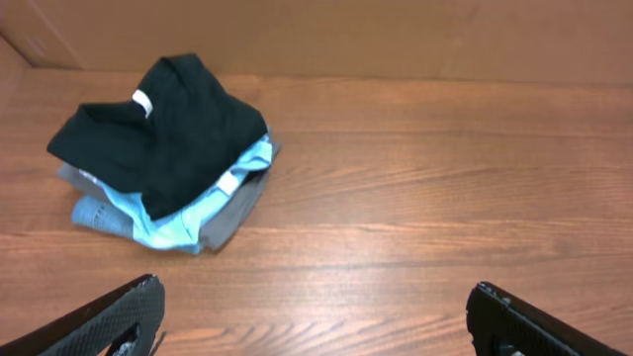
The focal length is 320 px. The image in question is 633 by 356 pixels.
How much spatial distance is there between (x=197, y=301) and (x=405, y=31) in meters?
0.642

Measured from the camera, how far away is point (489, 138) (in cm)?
72.3

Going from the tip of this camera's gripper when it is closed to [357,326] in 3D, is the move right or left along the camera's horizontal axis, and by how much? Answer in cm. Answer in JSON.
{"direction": "right", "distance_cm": 6.4}

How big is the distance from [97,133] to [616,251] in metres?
0.923

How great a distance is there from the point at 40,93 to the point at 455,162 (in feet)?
2.907

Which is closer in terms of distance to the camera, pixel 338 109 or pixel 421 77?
pixel 338 109

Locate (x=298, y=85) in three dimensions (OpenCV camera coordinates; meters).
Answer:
(-0.045, -0.216, 0.741)

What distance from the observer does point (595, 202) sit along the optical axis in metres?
0.669

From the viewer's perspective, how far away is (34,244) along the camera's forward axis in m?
0.520

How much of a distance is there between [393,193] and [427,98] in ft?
0.921

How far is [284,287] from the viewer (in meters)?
0.527

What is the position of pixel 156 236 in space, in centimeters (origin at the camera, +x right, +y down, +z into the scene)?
(-23.4, 8.4, 46.4)

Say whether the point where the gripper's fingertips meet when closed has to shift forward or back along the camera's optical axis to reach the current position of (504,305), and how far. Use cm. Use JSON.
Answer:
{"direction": "back", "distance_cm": 1.8}

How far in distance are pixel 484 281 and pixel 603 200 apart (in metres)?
0.358

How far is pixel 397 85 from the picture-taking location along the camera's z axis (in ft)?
2.534

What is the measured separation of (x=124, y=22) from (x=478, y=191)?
30.28 inches

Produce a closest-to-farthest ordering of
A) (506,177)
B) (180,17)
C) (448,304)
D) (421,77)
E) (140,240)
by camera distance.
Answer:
(140,240)
(448,304)
(180,17)
(506,177)
(421,77)

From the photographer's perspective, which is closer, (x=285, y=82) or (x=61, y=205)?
(x=61, y=205)

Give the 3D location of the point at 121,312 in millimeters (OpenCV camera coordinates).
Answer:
(-46, 32, 75)

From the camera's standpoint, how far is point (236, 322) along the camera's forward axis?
49.5 cm

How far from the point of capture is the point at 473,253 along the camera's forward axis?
1.927 ft

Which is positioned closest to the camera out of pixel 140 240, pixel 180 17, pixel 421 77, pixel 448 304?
pixel 140 240

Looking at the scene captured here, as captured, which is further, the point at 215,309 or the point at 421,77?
the point at 421,77

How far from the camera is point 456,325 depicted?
1.722 ft

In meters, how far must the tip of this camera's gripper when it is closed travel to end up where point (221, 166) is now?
0.416

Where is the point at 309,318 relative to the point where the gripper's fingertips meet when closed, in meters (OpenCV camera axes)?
(-0.013, 0.188, 0.412)

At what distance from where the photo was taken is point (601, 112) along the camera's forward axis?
80.2 centimetres
